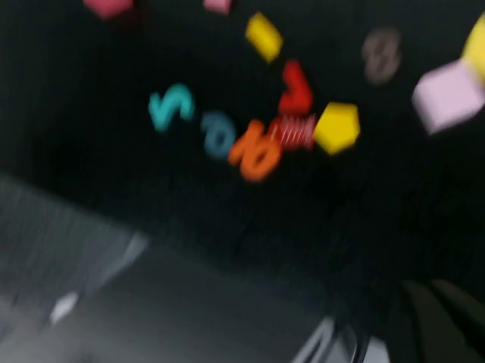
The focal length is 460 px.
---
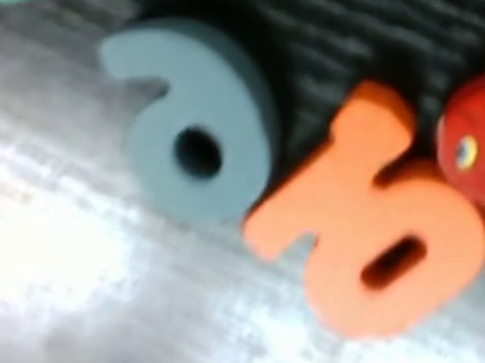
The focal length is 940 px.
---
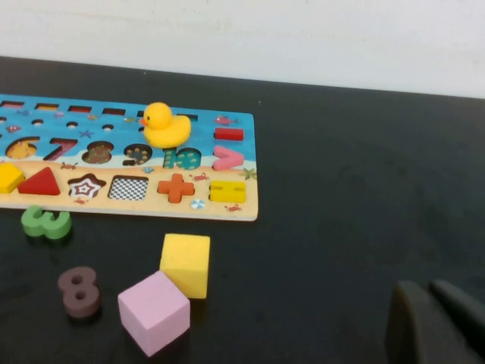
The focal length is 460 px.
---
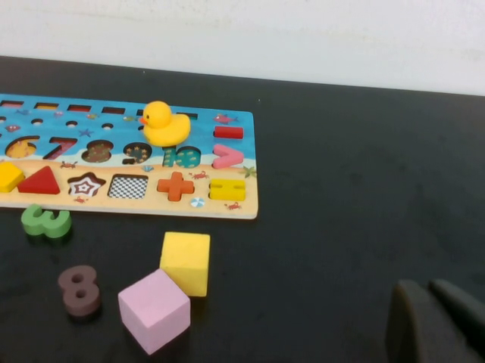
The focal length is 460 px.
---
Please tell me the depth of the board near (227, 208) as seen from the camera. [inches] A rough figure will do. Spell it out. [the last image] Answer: sixteen inches
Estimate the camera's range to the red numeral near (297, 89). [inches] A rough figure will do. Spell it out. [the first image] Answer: fifteen inches
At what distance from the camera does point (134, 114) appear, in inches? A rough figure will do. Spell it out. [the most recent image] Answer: twenty inches
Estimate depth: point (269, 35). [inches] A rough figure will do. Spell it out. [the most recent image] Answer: twenty-three inches
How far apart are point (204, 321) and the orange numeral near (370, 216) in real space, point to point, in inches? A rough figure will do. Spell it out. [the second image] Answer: two inches
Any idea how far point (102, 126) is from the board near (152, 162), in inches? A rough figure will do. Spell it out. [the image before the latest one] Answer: three inches
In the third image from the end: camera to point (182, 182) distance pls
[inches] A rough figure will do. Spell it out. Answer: seven inches
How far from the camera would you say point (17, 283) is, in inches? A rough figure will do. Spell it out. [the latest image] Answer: thirteen inches
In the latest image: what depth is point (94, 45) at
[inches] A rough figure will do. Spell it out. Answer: twenty-four inches
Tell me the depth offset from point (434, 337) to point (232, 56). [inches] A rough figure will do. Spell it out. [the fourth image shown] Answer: twenty inches
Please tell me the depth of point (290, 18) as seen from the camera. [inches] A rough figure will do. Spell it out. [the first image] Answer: fifteen inches
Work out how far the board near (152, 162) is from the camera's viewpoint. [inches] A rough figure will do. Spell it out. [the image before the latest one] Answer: seventeen inches
